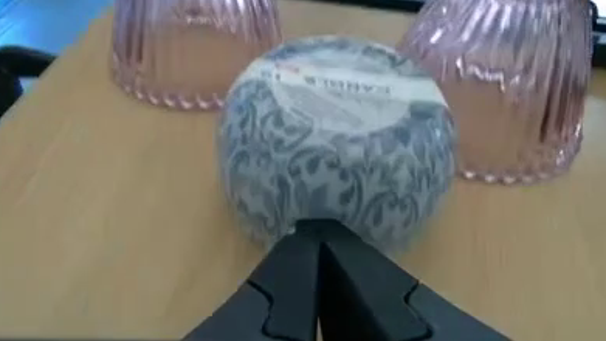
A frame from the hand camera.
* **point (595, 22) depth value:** 19.6in.
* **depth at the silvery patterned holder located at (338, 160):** 4.4in.
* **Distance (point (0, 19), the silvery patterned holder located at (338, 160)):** 95.4in.
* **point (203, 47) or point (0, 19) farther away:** Point (0, 19).
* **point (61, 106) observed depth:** 6.5in.
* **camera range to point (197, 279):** 4.9in.
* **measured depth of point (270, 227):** 4.7in.
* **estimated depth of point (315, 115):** 4.5in.
